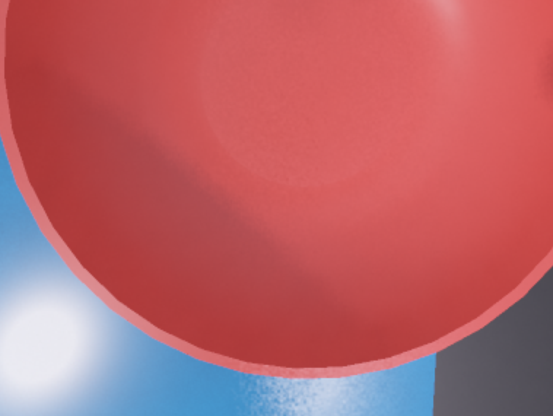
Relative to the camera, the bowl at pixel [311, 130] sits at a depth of 17.7 cm.
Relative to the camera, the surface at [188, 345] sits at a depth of 15.5 cm.
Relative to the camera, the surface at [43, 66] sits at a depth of 14.8 cm.
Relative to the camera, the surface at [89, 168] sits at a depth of 16.0 cm.
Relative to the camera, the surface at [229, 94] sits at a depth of 17.5 cm.
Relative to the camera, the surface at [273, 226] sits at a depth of 18.1 cm.
